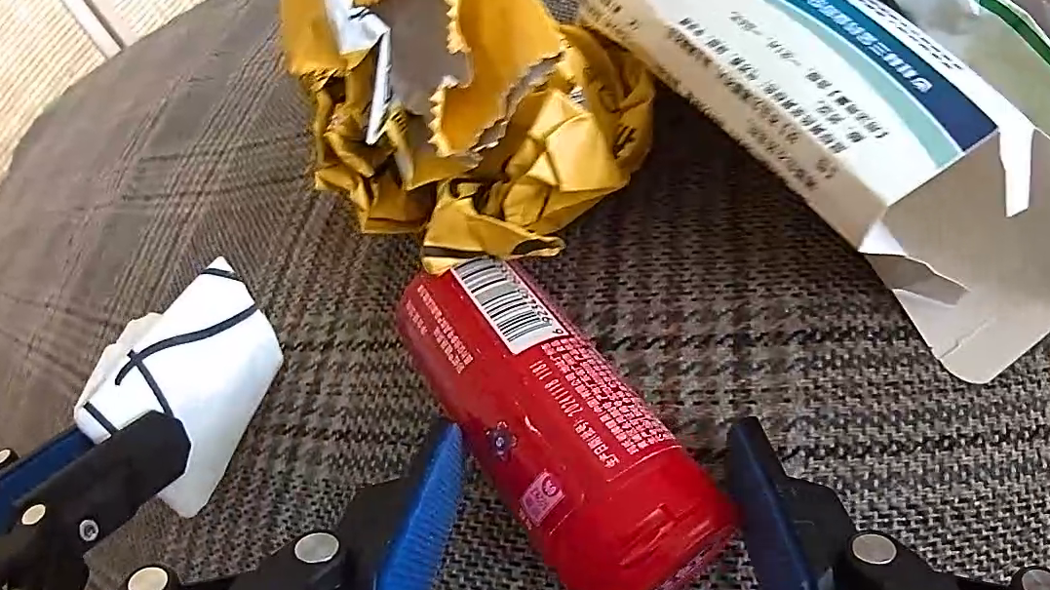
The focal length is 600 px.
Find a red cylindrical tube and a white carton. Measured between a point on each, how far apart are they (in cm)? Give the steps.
Red cylindrical tube: pixel (615, 505), depth ≈ 9.8 cm
White carton: pixel (989, 223), depth ≈ 10.0 cm
Offset across the image ≈ 9.0 cm
Depth offset = 10.0 - 9.8 = 0.2 cm
Straight-line distance = √(offset across the image² + depth offset²) = √(9.0² + 0.2²) = 9.0 cm
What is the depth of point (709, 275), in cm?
15.1
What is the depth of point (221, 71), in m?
0.32
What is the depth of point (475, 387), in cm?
12.0
